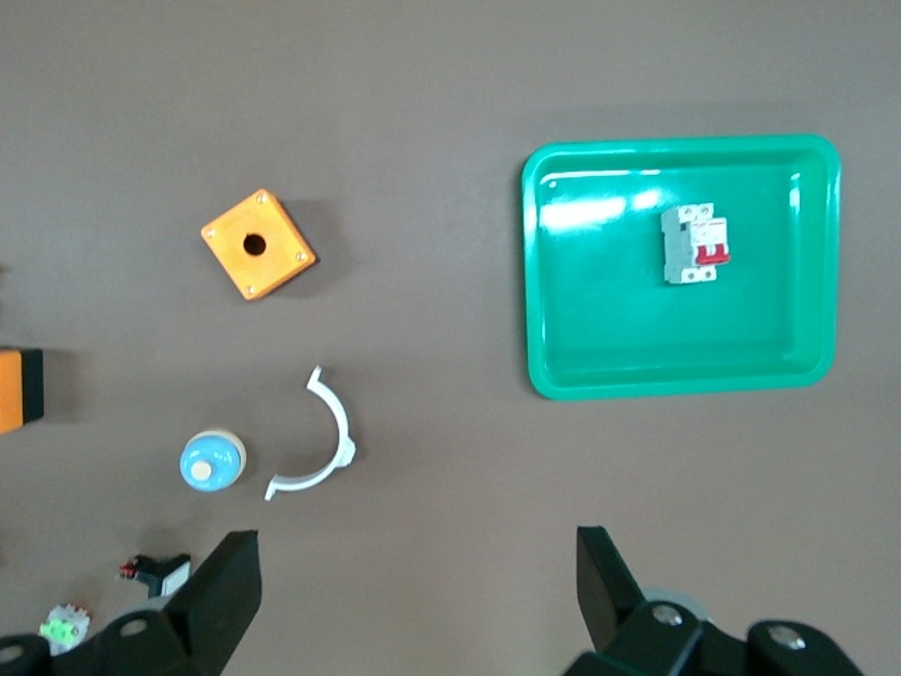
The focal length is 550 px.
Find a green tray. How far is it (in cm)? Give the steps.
Position in the image: (611, 331)
Opposite edges: (525, 272), (836, 261)
Span in the image = sqrt((836 - 525)^2 + (272 - 261)^2) = 311 px
Actual span: about 33.1 cm
Depth = focal length * actual span / span in the image = 550 * 33.1 / 311 = 58.5 cm
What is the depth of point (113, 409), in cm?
58.2
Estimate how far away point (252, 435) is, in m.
0.592
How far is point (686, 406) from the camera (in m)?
0.610
